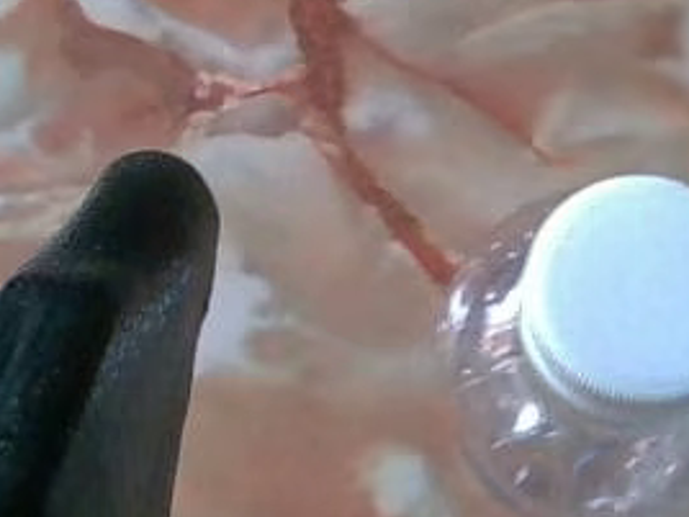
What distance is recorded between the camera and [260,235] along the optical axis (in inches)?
11.21

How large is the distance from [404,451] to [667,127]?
4.31 inches

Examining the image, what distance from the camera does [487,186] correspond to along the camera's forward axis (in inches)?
10.97

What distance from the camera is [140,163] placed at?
0.108 m

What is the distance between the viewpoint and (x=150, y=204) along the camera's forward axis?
99mm

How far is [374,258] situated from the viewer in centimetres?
27.8

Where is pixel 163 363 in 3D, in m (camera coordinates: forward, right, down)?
(0.091, -0.015, 0.009)

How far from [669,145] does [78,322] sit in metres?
0.228

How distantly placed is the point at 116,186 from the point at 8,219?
208 mm

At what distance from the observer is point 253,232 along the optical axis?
0.936 ft

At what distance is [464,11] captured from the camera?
29.5 centimetres

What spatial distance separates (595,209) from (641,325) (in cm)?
1.5

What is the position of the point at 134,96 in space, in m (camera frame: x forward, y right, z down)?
(0.303, -0.060, -0.047)

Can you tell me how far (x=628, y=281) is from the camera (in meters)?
0.126

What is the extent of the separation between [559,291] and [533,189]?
0.152 m

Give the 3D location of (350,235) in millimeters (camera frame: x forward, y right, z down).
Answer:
(281, 2, -7)

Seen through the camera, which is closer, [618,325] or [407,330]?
[618,325]

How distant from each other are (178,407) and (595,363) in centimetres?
5.2

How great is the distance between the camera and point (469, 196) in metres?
0.279
